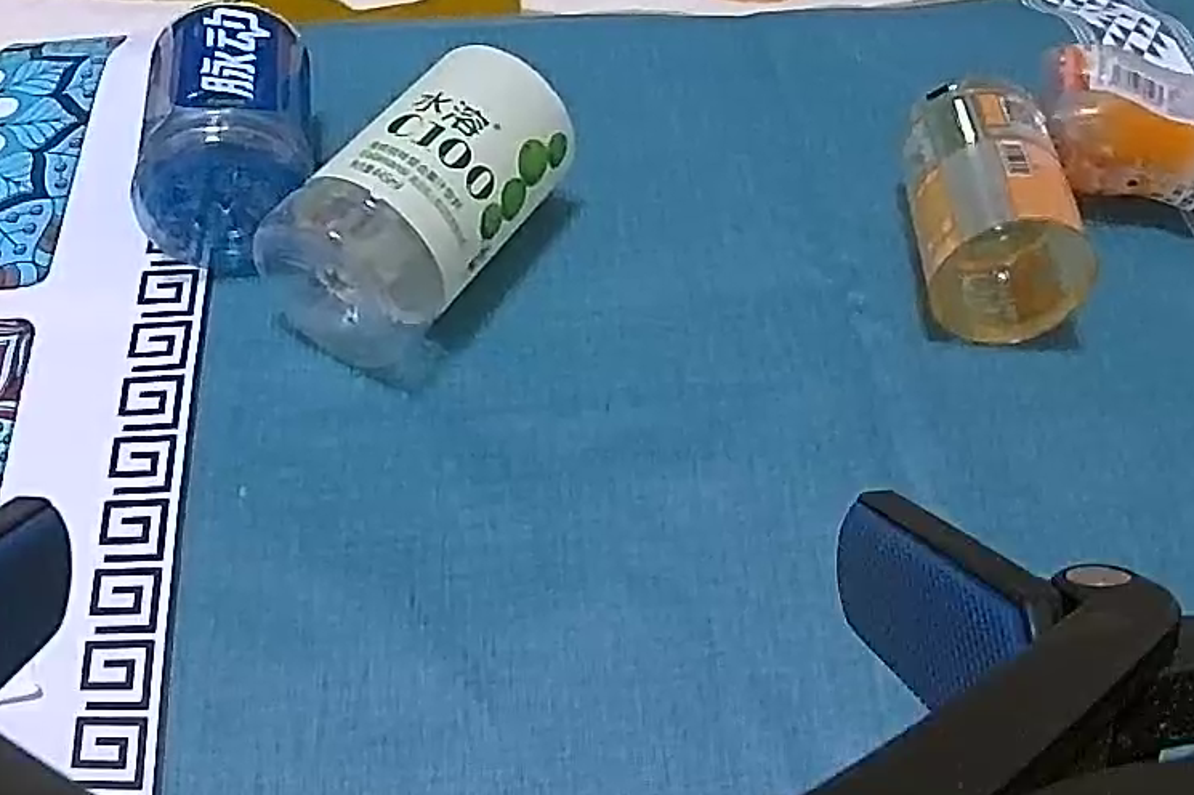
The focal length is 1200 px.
Operator: Would the blue cup seen at (x=221, y=135) have to shift left in the image to move horizontally toward the green-and-white cup seen at (x=420, y=201)?
Robot: No
Operator: Consider two statements: the green-and-white cup seen at (x=420, y=201) is to the right of the blue cup seen at (x=221, y=135), and the green-and-white cup seen at (x=420, y=201) is to the left of the blue cup seen at (x=221, y=135). Which statement holds, the second claim or the first claim?
Robot: The first claim
